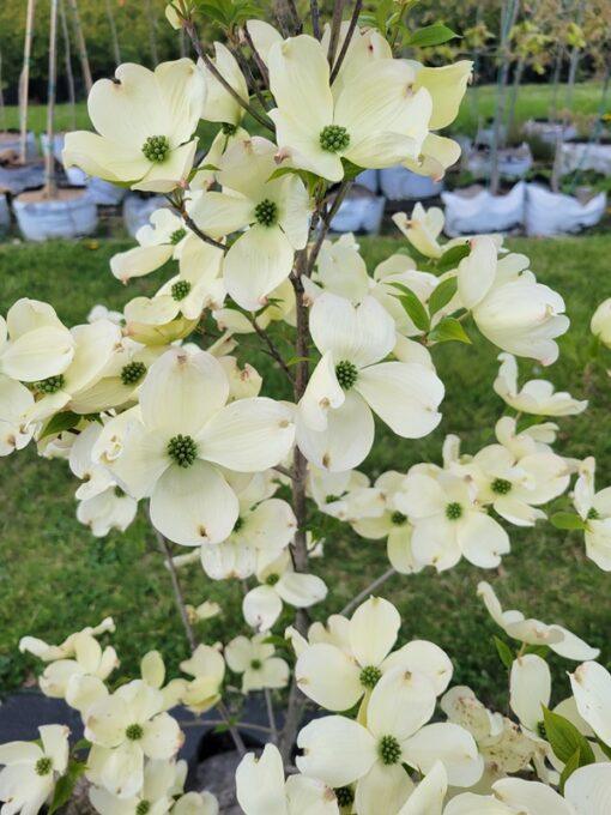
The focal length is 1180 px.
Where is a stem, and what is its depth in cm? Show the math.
Position in the image: (192, 632)
Edge pixels: (153, 526), (240, 754)
Span in the image = √((240 - 153)² + (754 - 526)²) = 244 px
Actual span ≈ 18.4 cm
Distance = focal length × actual span / span in the image = 1180 × 18.4 / 244 = 89.0 cm
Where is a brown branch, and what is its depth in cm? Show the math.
Position in the image: (222, 77)
Edge pixels: (182, 19), (272, 132)
Span in the image = √((272 - 182)² + (132 - 19)²) = 144 px
Actual span ≈ 7.5 cm
Distance = focal length × actual span / span in the image = 1180 × 7.5 / 144 = 61.5 cm
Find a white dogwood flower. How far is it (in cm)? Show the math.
Position in the image: (194, 445)
Edge pixels: (175, 541), (213, 358)
Span in the image = √((213 - 175)² + (541 - 358)²) = 187 px
Actual span ≈ 9.0 cm
Distance = focal length × actual span / span in the image = 1180 × 9.0 / 187 = 56.8 cm
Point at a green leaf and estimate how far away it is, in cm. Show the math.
Position in the image: (566, 738)
Edge pixels: (542, 705), (587, 764)
Span in the image = √((587 - 542)² + (764 - 705)²) = 74 px
Actual span ≈ 3.5 cm
Distance = focal length × actual span / span in the image = 1180 × 3.5 / 74 = 55.8 cm
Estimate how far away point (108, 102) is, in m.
0.604
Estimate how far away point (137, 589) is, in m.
1.291
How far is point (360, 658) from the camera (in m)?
0.631
